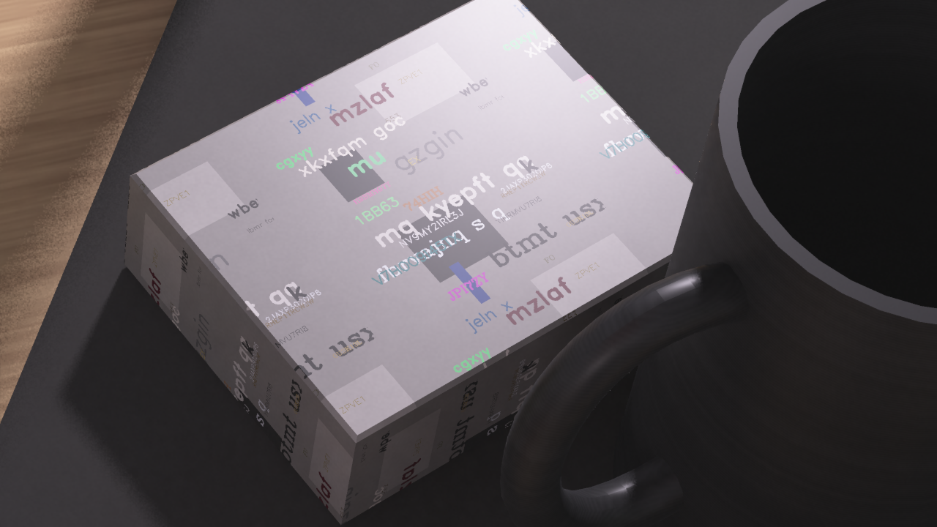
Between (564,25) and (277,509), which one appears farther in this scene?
(564,25)

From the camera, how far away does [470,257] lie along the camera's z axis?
56.9 cm

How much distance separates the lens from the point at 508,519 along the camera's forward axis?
0.572 meters

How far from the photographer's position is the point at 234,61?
24.64 inches

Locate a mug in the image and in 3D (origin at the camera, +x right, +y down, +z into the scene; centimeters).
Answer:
(768,320), at (4.7, 0.9, 49.9)

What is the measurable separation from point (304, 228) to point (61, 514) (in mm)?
66

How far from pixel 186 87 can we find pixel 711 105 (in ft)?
0.342

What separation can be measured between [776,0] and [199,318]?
0.150m

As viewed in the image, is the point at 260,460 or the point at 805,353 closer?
the point at 805,353

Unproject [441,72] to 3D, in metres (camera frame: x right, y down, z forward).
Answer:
(-0.005, -0.035, 0.594)

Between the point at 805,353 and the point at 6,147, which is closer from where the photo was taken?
the point at 805,353

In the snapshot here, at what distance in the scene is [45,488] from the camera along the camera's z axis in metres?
0.563

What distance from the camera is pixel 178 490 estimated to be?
567 millimetres

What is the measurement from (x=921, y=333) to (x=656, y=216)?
0.104 m

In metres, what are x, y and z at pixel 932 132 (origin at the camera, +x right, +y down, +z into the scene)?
(0.080, -0.023, 0.549)

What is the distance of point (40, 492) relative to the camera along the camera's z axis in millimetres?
563

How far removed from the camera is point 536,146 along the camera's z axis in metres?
0.586

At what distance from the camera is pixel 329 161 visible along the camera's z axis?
57.8cm
